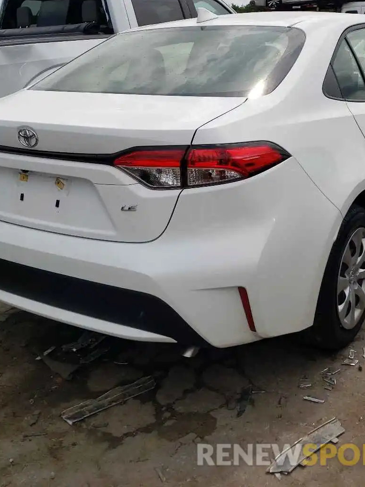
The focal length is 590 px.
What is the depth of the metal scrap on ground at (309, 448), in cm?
229.3
